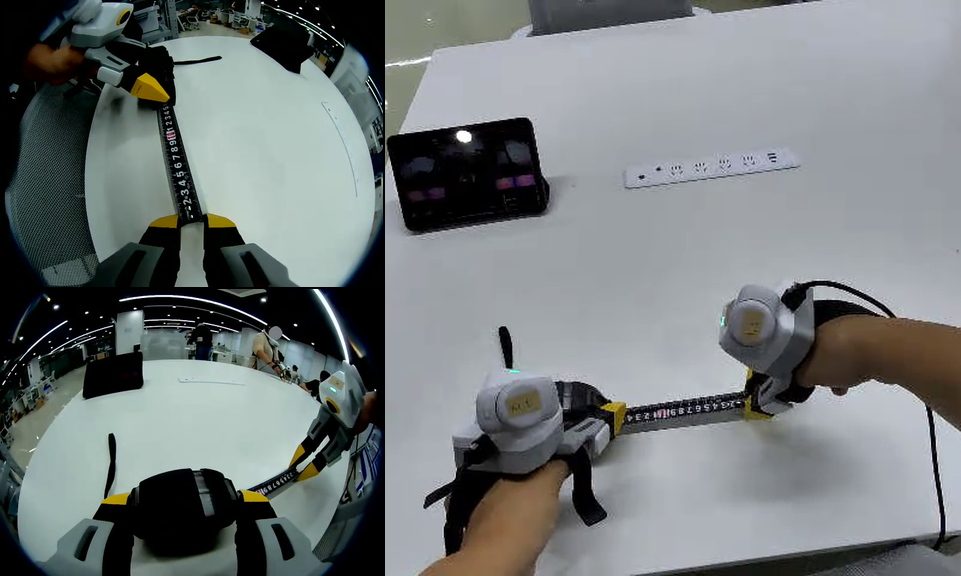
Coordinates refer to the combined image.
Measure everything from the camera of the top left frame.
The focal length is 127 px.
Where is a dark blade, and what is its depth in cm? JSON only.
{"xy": [178, 169], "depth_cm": 12.6}
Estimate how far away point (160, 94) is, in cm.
15.0
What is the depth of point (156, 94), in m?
0.149
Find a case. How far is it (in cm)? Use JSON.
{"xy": [157, 67], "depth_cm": 15.1}
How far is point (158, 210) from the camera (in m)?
0.130
